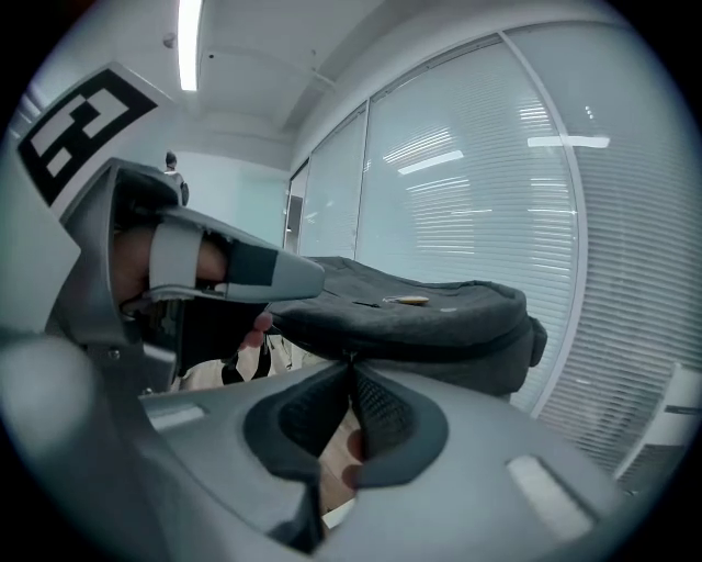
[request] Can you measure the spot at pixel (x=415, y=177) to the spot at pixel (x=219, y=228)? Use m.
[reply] 0.939 m
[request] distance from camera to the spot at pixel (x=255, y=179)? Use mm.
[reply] The camera is 2254 mm from the spot at pixel (x=255, y=179).
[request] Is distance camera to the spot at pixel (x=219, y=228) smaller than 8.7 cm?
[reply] Yep.
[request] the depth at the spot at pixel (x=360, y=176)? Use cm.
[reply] Its depth is about 107.6 cm.
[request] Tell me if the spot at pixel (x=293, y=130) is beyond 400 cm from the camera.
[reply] Nope.
